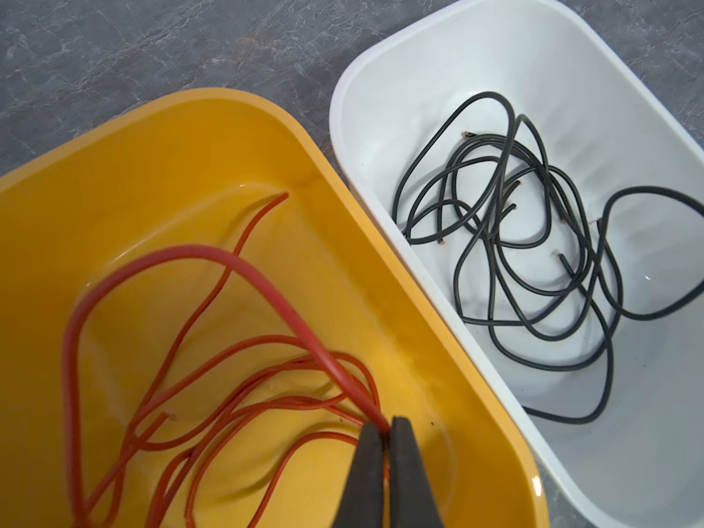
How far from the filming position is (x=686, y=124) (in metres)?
0.230

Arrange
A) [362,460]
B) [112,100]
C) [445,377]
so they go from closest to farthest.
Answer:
[362,460] < [445,377] < [112,100]

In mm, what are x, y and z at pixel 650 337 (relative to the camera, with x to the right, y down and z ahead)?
(192, 44, 185)

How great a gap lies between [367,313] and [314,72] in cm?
16.9

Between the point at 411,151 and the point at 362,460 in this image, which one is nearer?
the point at 362,460

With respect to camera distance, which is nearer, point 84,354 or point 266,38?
point 84,354

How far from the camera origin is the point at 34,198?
0.480 feet

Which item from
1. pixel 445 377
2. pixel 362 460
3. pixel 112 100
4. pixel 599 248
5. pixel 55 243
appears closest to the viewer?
pixel 362 460

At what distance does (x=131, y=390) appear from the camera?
17.9 cm

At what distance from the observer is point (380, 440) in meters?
0.084

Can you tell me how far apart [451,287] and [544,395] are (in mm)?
80

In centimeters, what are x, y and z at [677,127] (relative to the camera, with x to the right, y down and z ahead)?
(17.2, -6.8, 15.1)

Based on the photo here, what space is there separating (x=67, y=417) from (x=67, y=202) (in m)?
0.091

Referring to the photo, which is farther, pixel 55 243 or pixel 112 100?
pixel 112 100

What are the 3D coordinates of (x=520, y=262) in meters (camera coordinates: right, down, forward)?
(0.111, -0.001, 0.198)

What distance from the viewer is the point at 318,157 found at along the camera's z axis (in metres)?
0.143

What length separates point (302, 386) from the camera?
0.180 meters

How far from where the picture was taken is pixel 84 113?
22.2cm

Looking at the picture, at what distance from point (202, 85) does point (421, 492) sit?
257mm

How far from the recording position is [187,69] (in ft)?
0.759

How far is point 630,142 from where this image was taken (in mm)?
170

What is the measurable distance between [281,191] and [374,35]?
0.143 m

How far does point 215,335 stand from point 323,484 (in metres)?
0.095
